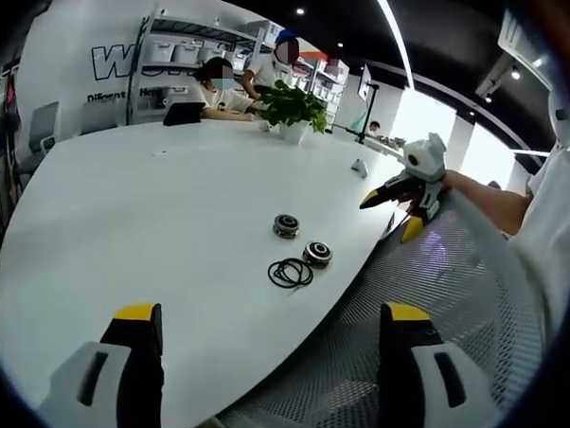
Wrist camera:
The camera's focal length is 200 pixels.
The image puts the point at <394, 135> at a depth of 472.2 cm.
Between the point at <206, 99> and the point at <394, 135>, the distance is 527.6 cm.
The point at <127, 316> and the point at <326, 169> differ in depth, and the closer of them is the point at <127, 316>.
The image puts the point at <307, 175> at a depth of 58.7 cm.
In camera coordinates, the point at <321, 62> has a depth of 313.2 cm.
